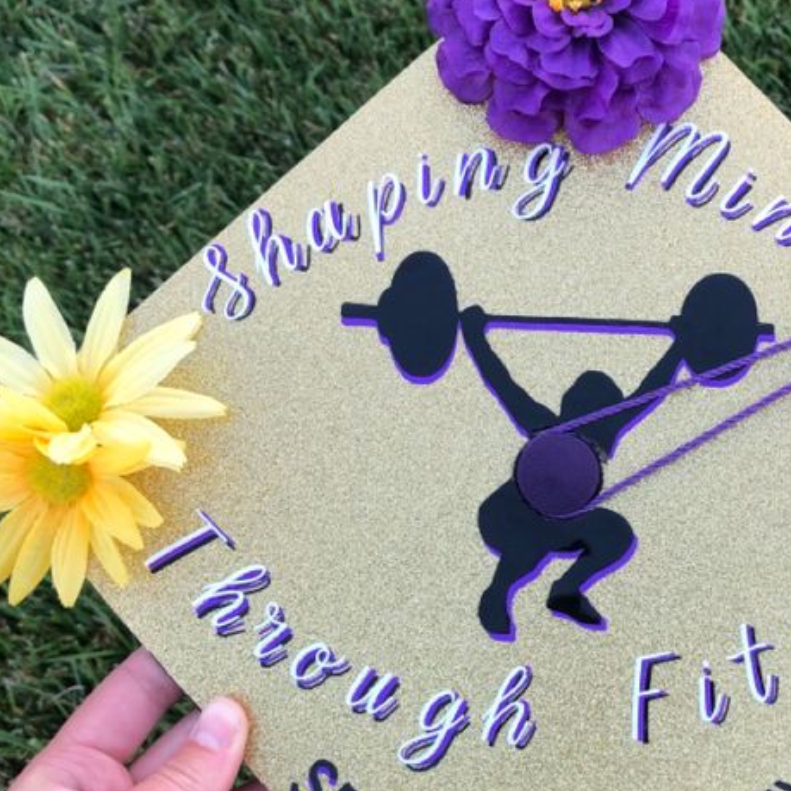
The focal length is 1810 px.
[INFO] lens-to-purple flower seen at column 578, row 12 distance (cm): 57
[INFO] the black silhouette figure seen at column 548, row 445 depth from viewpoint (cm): 57
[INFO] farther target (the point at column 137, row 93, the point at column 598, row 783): point at column 137, row 93
